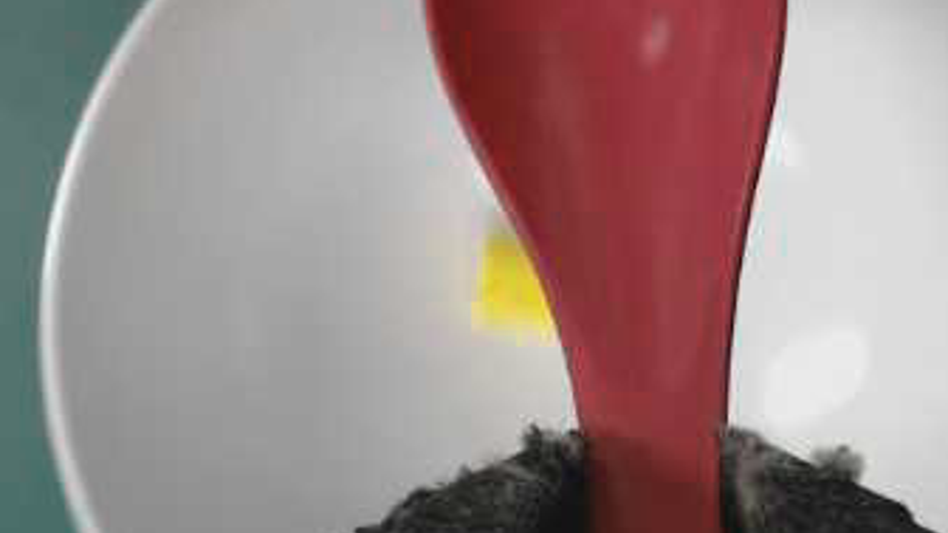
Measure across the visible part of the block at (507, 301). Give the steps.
Physical span ≈ 1.6 cm
Opposite edges: (486, 242), (519, 335)
Apparent span = sqrt((519 - 486)^2 + (335 - 242)^2) = 99 px
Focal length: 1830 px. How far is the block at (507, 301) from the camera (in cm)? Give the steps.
Depth = focal length * physical span / apparent span = 1830 * 1.6 / 99 = 29.6 cm
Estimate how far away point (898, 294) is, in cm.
29.3
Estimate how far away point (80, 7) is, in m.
0.322
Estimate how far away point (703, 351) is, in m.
0.167
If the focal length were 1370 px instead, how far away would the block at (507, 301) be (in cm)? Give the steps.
Depth = focal length * physical span / apparent span = 1370 * 1.6 / 99 = 22.1 cm
